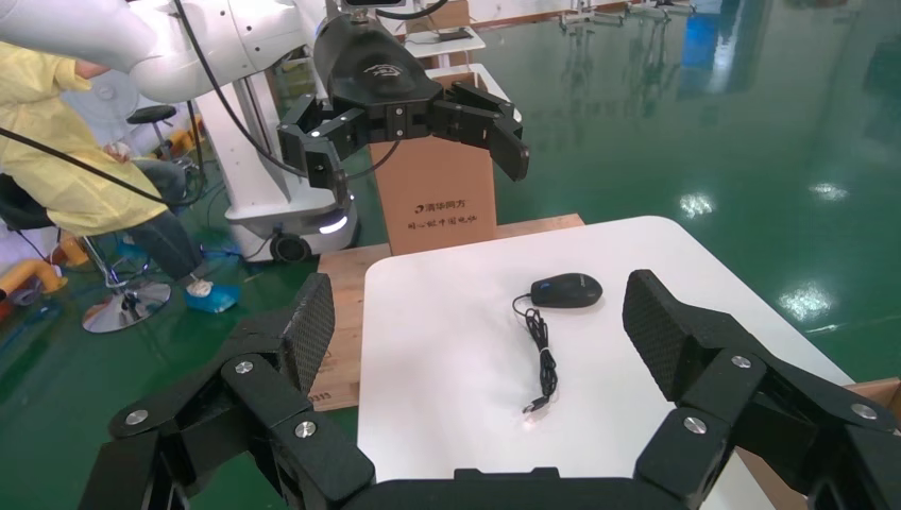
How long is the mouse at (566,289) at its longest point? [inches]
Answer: 4.1 inches
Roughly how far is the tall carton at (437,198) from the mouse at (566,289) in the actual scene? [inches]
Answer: 36.6 inches
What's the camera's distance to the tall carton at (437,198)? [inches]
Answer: 61.1 inches
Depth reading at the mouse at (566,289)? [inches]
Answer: 26.9 inches
